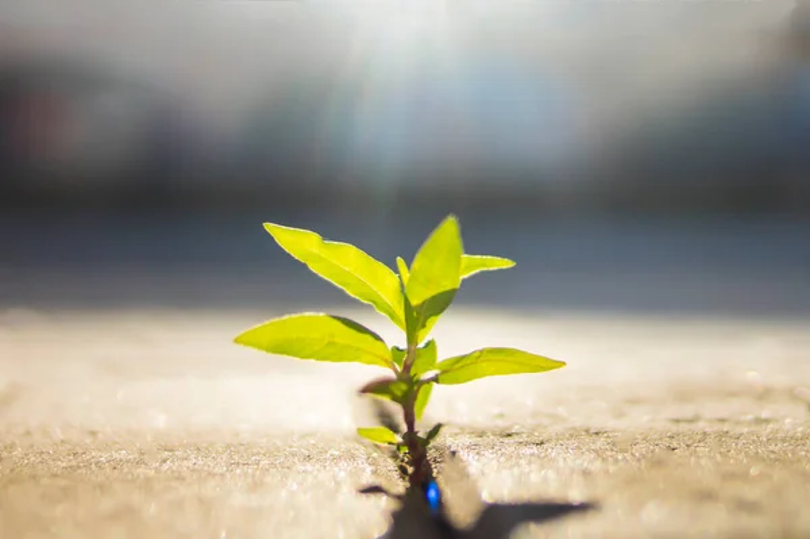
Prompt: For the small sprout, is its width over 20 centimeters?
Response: no

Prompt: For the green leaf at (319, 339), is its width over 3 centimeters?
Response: no

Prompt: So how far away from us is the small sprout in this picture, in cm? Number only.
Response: 27.8

